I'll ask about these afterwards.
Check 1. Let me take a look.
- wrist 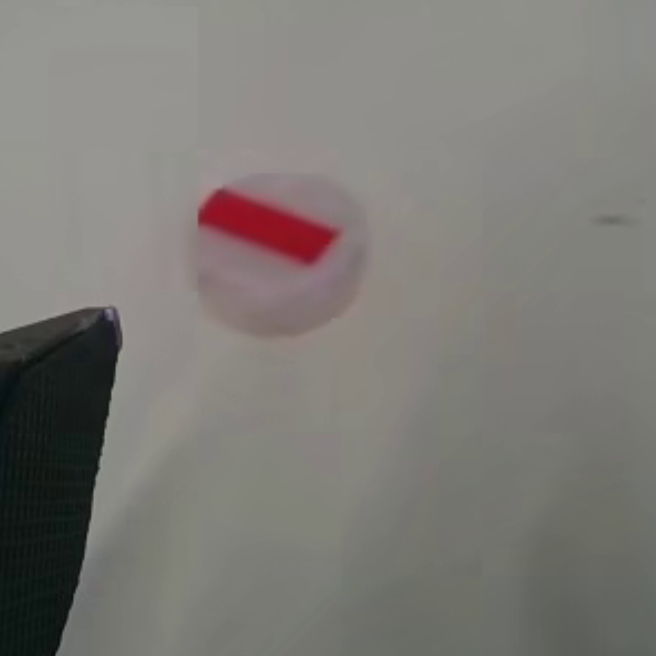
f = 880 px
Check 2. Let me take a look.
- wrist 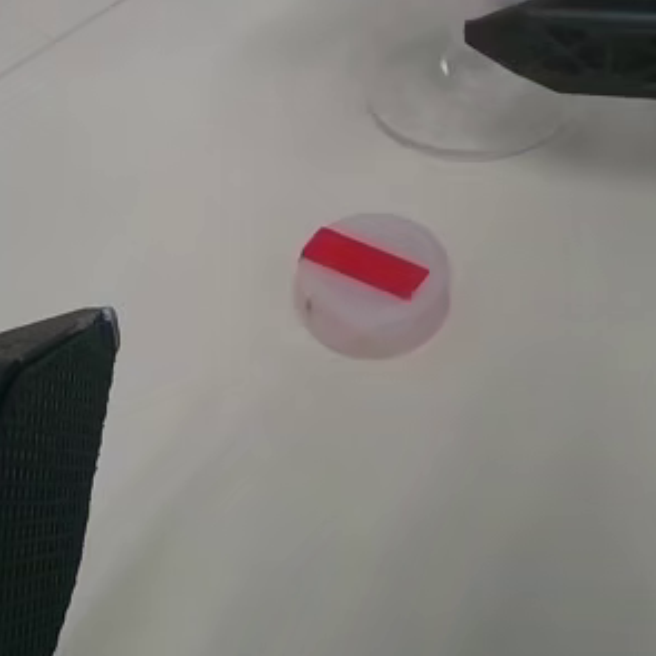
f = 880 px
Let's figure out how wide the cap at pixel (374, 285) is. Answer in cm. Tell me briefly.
The breadth of the cap at pixel (374, 285) is about 3.7 centimetres.

